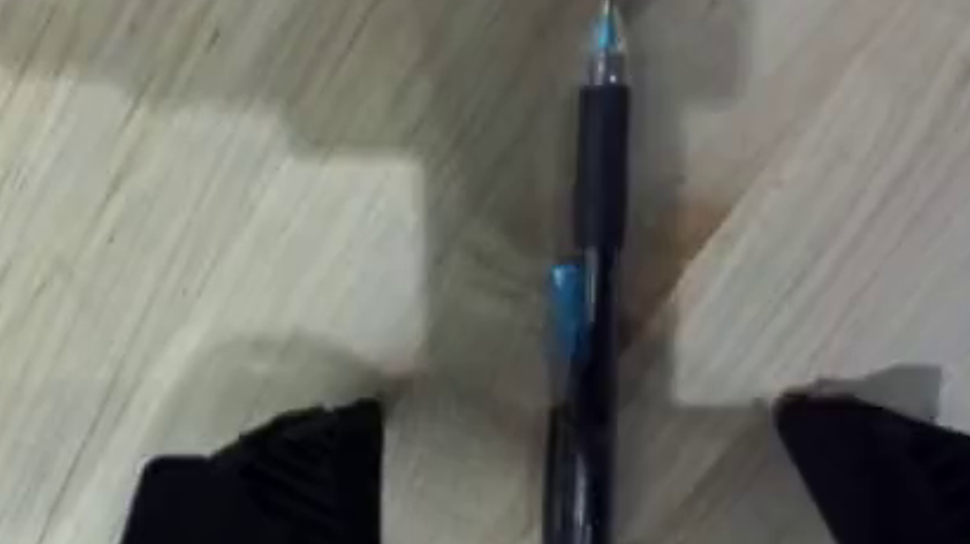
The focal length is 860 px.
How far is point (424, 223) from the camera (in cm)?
19.7
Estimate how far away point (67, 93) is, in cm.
19.0
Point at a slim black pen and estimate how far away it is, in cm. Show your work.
Position in the image: (583, 419)
Opposite edges: (557, 311), (616, 314)
Size in the image = √((616 − 557)² + (314 − 311)²) = 59 px
True size ≈ 1.3 cm
Depth = focal length × true size ÷ size in the image = 860 × 1.3 ÷ 59 = 18.9 cm
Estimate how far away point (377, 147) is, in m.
0.193
